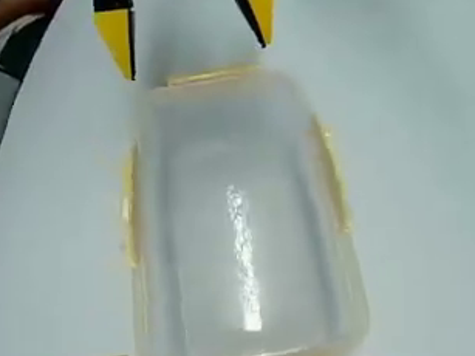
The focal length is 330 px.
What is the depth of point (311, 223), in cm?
23.1
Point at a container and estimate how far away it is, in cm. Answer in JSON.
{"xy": [248, 291], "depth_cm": 21.4}
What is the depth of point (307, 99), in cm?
27.9
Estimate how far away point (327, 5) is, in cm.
34.6
